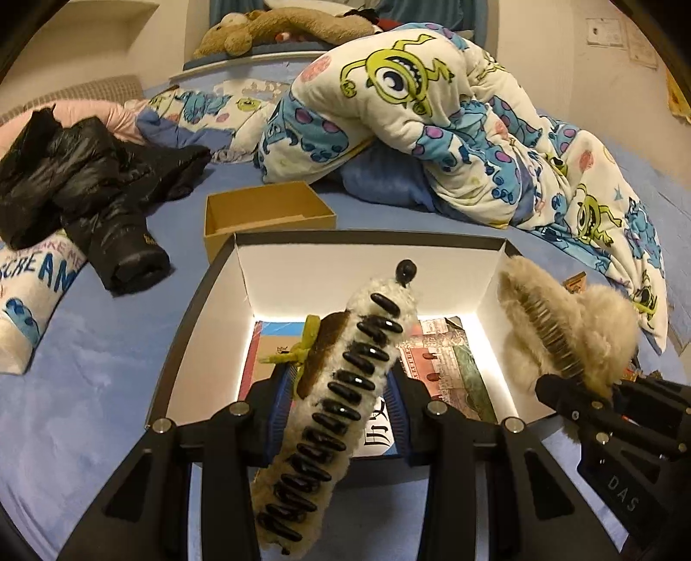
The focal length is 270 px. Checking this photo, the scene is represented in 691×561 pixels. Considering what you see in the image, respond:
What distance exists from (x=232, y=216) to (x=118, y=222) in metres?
0.234

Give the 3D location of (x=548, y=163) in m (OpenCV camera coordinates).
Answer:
(0.616, -0.367, 0.530)

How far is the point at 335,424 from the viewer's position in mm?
86

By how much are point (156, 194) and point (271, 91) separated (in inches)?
29.50

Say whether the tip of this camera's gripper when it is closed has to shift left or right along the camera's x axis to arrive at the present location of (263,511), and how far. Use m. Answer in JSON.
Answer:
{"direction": "left", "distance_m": 0.028}

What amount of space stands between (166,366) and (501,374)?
32.5 centimetres

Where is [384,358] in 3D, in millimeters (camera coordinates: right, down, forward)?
(17, 26, 94)

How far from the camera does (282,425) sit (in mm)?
81

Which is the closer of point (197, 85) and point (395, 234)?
point (395, 234)

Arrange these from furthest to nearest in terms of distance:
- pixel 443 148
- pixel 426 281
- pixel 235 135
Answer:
pixel 235 135
pixel 443 148
pixel 426 281

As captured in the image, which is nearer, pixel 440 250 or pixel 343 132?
pixel 440 250

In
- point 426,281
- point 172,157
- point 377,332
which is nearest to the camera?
point 377,332

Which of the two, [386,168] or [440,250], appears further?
[386,168]

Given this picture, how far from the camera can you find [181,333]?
0.154 metres

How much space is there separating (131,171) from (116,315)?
544 mm

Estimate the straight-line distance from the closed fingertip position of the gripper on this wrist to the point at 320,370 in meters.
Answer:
0.035

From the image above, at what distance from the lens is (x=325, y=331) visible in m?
0.105

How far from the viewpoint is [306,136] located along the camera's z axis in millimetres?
503

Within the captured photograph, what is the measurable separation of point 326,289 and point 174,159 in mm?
717

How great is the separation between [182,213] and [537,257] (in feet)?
2.771

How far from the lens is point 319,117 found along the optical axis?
45.9cm

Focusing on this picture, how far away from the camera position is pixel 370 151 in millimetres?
548

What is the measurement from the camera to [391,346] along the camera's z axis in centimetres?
9.7

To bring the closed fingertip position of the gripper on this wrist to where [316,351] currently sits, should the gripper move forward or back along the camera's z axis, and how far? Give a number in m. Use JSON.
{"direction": "back", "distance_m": 0.030}

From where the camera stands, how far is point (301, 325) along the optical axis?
0.313 metres

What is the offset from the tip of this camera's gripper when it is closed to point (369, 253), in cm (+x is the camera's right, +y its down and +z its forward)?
(3.2, -7.1, 14.1)

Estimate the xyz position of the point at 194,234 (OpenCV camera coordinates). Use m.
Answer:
(-0.297, -0.113, 0.481)
